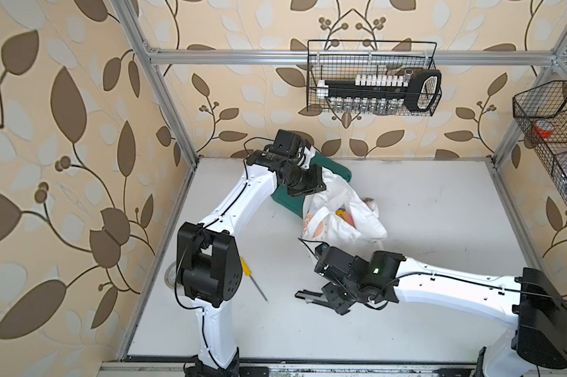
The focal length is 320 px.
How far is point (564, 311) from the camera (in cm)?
47.5
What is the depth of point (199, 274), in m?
0.525
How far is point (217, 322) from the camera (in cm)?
56.9
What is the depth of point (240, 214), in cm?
55.2
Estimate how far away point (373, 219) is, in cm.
92.1
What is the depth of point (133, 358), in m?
0.813
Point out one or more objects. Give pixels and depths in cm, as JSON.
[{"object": "yellow handle screwdriver", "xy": [244, 265], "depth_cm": 94.0}]
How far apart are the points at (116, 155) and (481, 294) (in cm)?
89.1
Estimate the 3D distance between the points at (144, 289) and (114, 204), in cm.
29.3
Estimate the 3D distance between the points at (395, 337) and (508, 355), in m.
0.338
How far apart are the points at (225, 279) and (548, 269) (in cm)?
99.1
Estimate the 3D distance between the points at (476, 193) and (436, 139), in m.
0.245
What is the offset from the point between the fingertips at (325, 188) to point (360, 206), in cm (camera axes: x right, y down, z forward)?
10.0, 5.1, 0.5
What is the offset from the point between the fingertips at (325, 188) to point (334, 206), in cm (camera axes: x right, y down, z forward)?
2.9, 5.5, 12.0
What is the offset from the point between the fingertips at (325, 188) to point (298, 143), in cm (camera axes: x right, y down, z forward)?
-6.3, -10.5, -14.6
